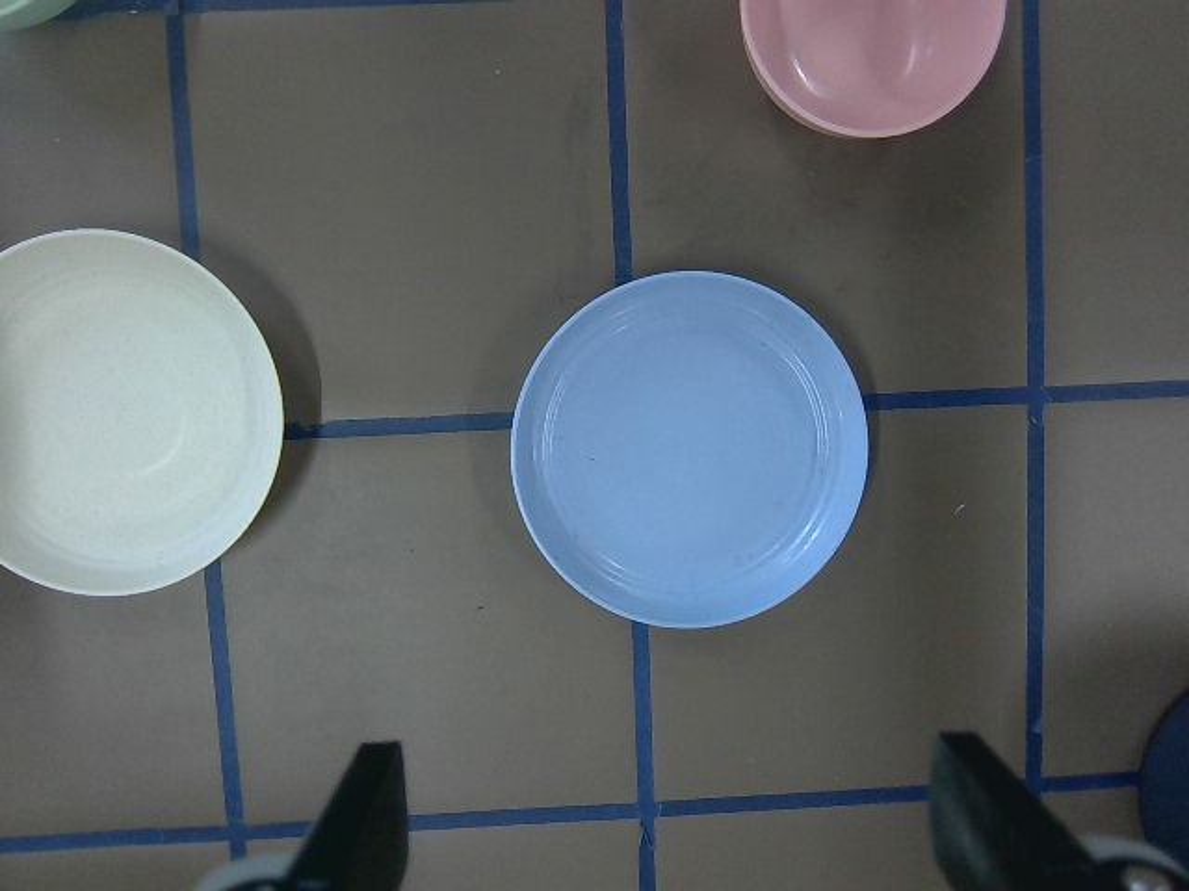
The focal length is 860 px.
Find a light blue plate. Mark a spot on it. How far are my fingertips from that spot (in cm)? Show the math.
Where the fingertips would meet: at (661, 756), depth ≈ 16.0 cm
Light blue plate: at (692, 422), depth ≈ 49.9 cm
Ahead = object depth - fingertip depth = 49.9 - 16.0 = 33.9 cm
Right of the fingertips ≈ 4.2 cm
Down from the fingertips ≈ -7.1 cm
Total distance = √(ahead² + right² + down²) = √(33.9² + 4.2² + (-7.1)²) = 34.9 cm
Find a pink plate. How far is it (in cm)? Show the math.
Position in the image: (851, 65)
Edge pixels: (753, 68), (987, 68)
Span in the image = 987 - 753 = 234 px
True span ≈ 12.0 cm
Distance from the camera = focal length · true span / span in the image = 860 · 12.0 / 234 = 44.1 cm
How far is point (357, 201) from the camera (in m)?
0.488
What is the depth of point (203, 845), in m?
0.518
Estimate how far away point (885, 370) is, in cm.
50.5
